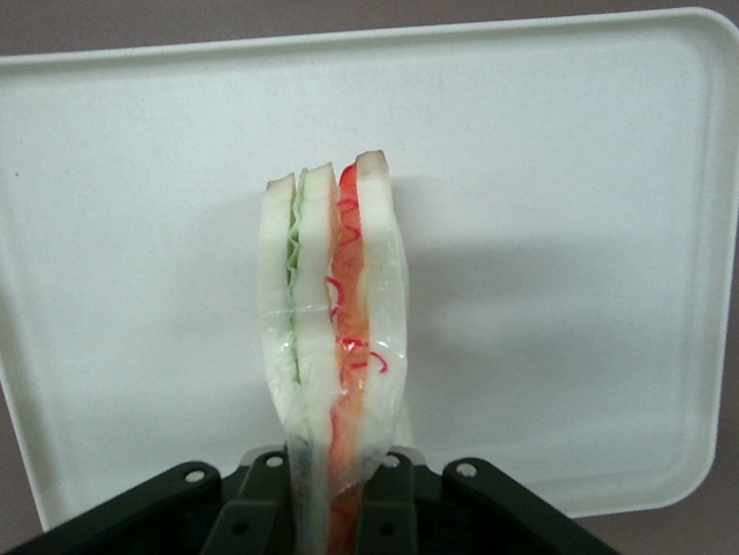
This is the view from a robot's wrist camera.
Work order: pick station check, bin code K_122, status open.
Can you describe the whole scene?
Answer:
A plastic-wrapped sandwich with white bread and green and orange-red layers is seen between the jaws of a black gripper at the bottom of the view. Behind it is a pale, empty-looking tray with rounded corners and a raised rim. The tray rests on a plain grey-brown surface.
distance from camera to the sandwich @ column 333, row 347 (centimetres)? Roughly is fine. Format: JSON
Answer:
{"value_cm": 13}
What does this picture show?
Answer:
A black gripper is at a wrapped sandwich with green and orange-red fillings, above a white tray.
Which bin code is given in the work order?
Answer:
K_122
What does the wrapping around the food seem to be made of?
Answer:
Clear plastic film
